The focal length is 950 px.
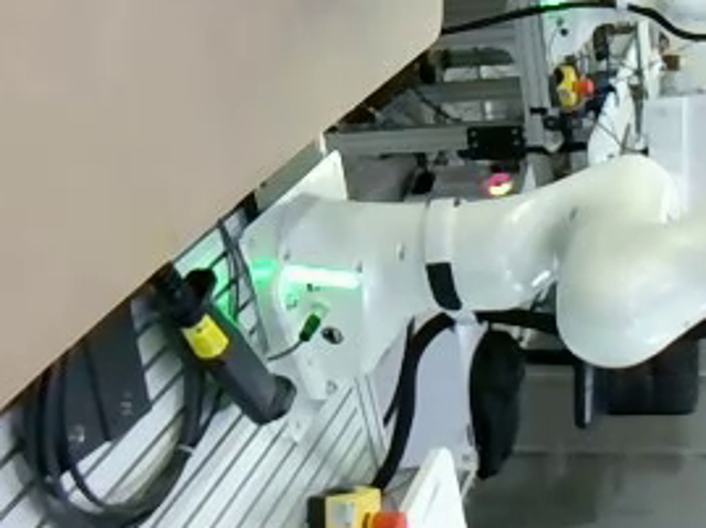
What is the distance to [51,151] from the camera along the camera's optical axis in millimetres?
542

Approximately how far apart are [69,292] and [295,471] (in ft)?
1.588

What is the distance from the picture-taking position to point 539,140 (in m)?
2.404

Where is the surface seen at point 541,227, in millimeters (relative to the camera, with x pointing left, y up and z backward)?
(-169, 32, -840)

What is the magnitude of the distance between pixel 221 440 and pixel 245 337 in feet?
0.391

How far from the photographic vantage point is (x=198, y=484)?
0.803 meters

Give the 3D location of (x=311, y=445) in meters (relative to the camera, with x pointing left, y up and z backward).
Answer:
(0.047, -0.193, -1.003)

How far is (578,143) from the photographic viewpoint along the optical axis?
2.393 meters

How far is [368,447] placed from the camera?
3.918 feet

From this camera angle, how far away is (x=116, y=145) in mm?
597

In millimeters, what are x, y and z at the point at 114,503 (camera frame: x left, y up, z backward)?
(182, -180, -692)

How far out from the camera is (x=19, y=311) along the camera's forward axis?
0.502 metres

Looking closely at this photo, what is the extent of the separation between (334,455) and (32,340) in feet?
1.972

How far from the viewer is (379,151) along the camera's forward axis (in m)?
2.399

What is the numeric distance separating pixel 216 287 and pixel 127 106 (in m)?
0.221

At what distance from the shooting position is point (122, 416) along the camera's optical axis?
0.686 m
